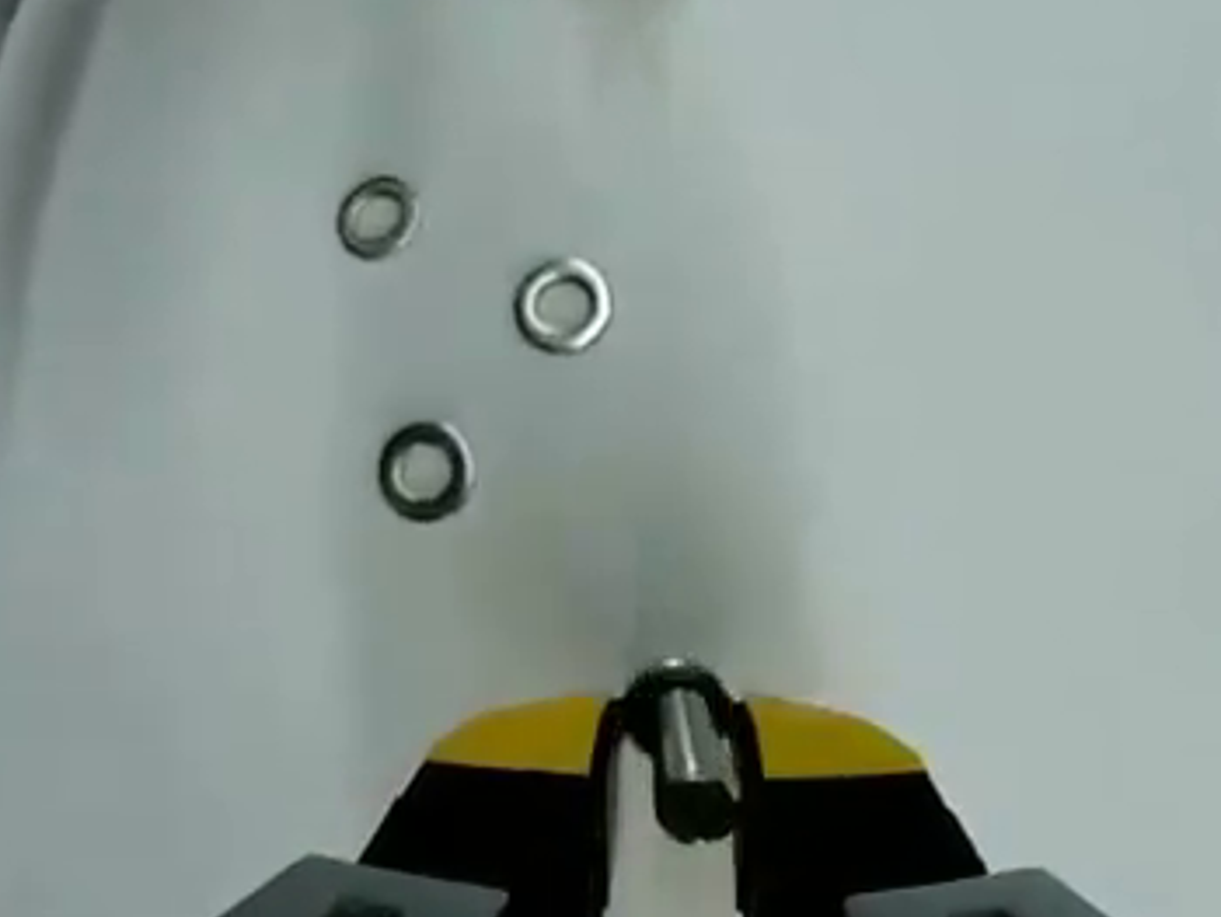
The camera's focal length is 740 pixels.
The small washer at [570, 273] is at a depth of 6 inches.
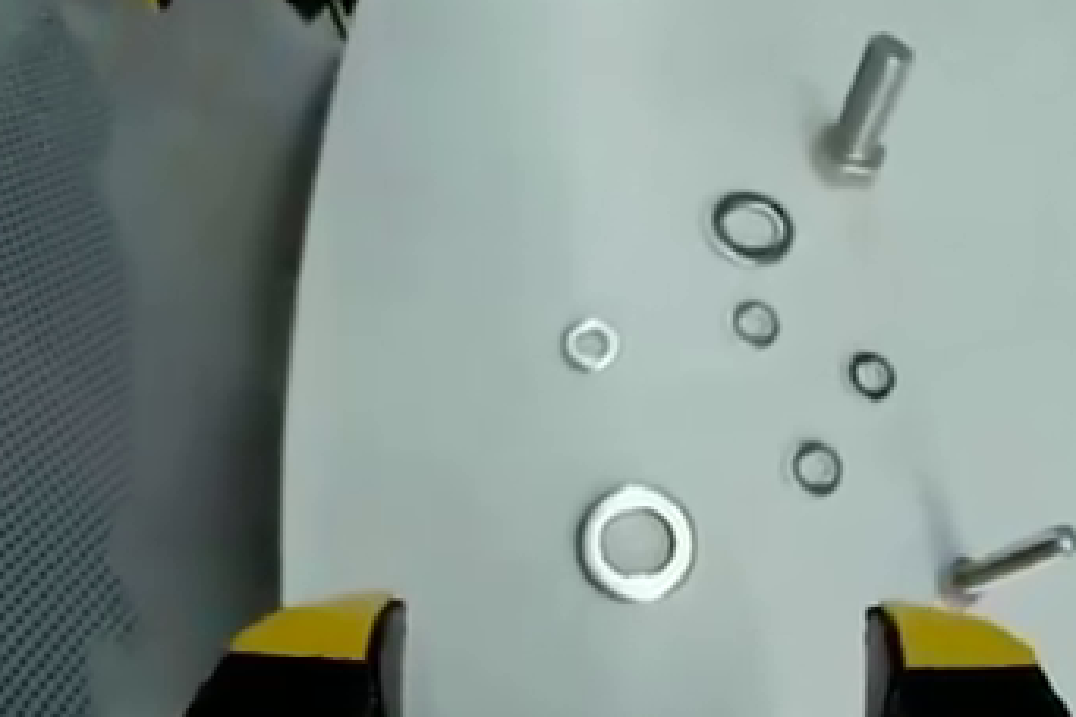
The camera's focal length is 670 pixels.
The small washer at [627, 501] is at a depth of 8 inches.
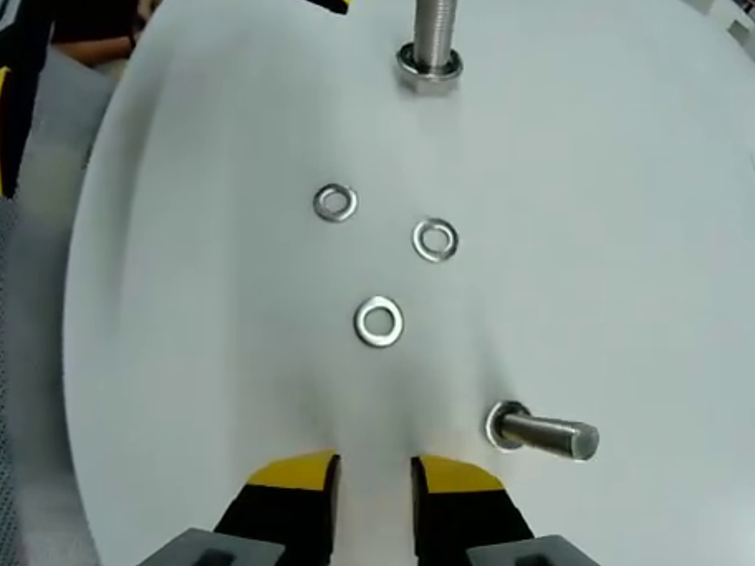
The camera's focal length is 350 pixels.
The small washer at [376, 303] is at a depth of 5 inches.
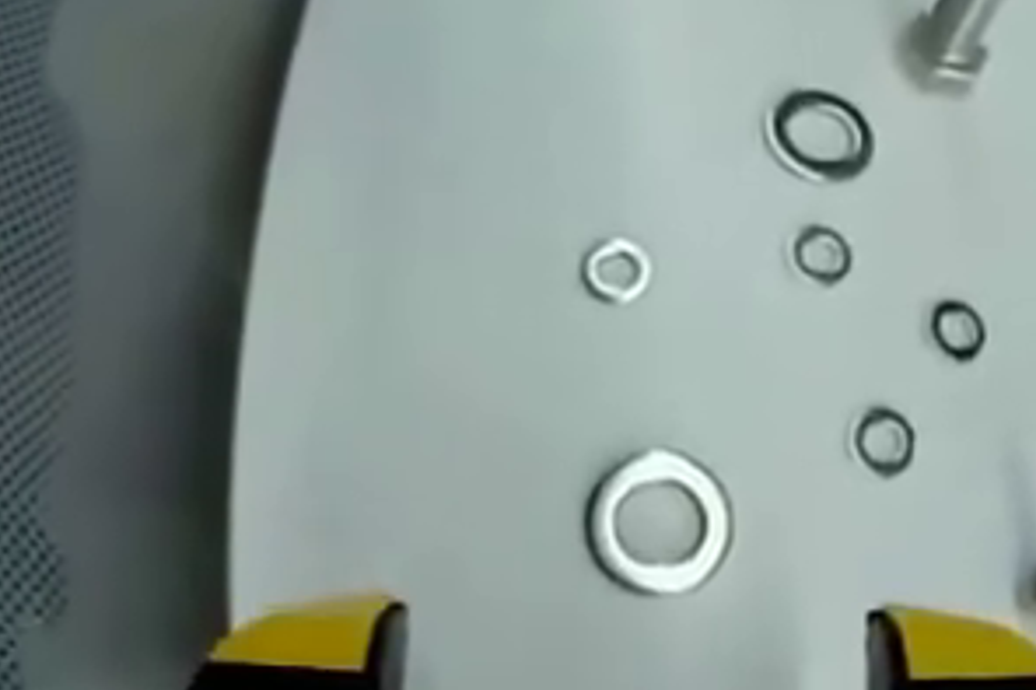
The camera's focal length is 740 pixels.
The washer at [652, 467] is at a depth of 7 inches.
